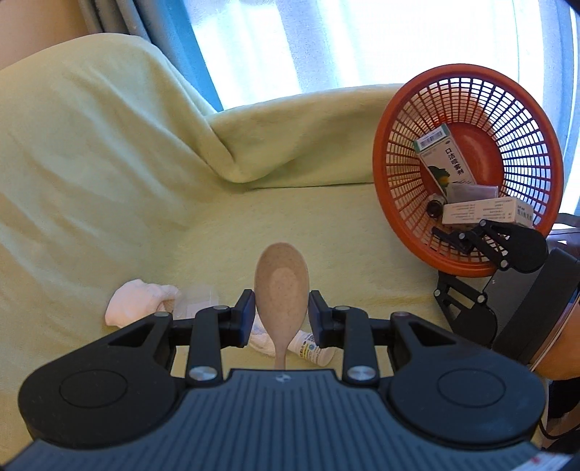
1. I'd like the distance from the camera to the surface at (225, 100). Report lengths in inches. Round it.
Looks like 22 inches.
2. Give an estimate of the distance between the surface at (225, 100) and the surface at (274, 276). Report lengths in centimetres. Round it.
It comes to 56 centimetres.
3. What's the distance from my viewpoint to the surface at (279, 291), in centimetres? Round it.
It's roughly 13 centimetres from the lens.
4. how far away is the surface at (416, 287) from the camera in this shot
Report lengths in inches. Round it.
Looks like 11 inches.
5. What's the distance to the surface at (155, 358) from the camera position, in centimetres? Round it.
Approximately 7 centimetres.
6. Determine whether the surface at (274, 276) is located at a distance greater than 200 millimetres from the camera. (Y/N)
N
